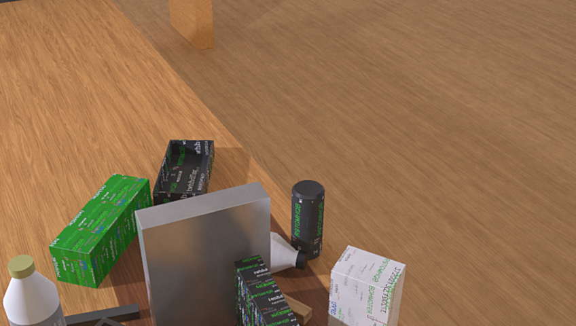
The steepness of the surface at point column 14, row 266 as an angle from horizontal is 0°.
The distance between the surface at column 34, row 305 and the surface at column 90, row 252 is 18 cm.
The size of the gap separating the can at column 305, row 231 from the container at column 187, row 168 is 19 cm.
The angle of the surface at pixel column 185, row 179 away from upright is 90°.
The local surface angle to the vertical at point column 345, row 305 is 0°.
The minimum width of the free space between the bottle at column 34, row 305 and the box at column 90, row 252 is 11 cm.
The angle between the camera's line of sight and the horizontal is 33°.
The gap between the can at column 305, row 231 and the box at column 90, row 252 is 27 cm.
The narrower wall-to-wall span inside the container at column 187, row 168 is 8 cm.
